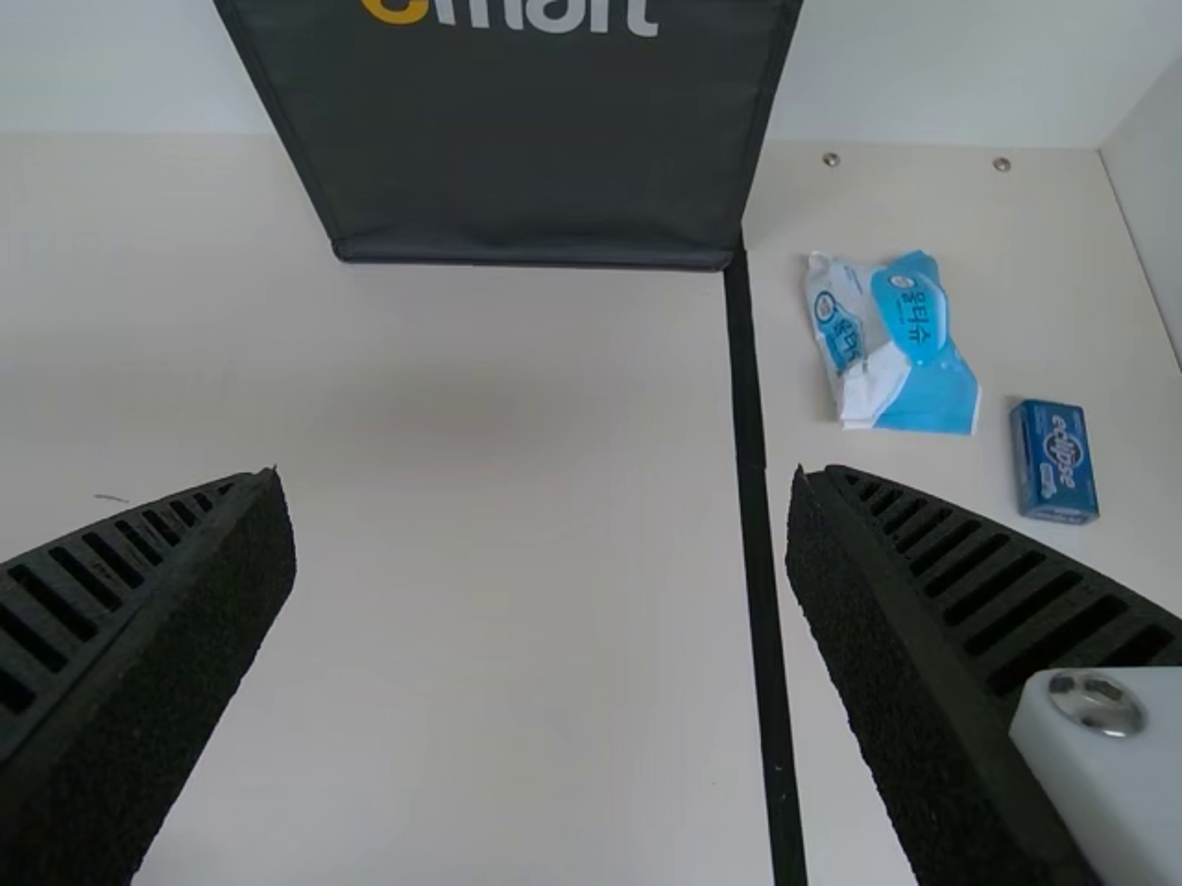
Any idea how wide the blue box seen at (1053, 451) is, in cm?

Maybe 4.4 cm.

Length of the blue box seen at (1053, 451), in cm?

Around 8.0 cm, longest side.

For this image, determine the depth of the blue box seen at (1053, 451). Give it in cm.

I'd estimate 45.9 cm.

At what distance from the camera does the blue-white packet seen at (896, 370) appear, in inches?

Approximately 17.7 in.

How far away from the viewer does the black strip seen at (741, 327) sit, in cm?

Approximately 52.0 cm.

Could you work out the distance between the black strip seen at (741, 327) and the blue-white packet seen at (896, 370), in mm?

I'd say 114 mm.

